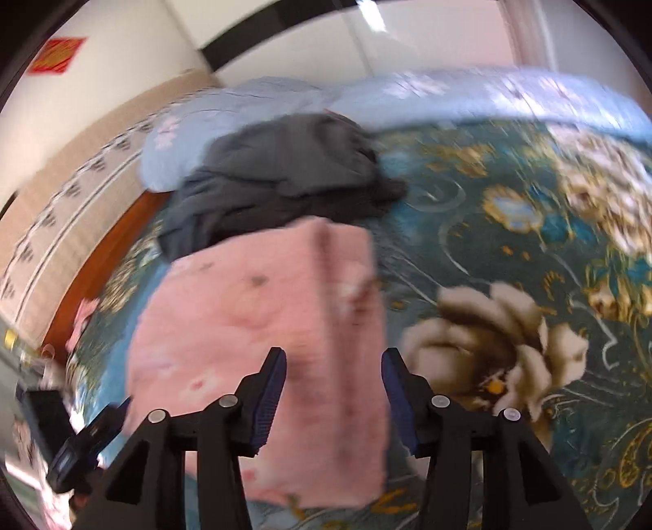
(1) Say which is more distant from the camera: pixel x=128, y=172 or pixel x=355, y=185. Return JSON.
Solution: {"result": "pixel x=128, y=172"}
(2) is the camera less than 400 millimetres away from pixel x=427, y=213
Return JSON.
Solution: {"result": true}
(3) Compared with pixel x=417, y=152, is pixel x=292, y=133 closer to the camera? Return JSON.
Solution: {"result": true}
